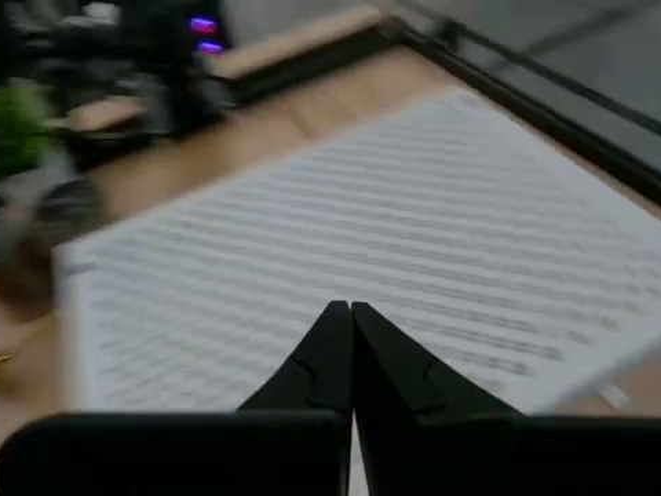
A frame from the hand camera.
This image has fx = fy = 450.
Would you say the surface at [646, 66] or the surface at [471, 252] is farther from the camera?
The surface at [646, 66]
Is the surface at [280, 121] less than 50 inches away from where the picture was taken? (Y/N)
Y
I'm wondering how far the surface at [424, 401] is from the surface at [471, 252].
7.7 inches
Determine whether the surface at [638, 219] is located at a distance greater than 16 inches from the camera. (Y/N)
N
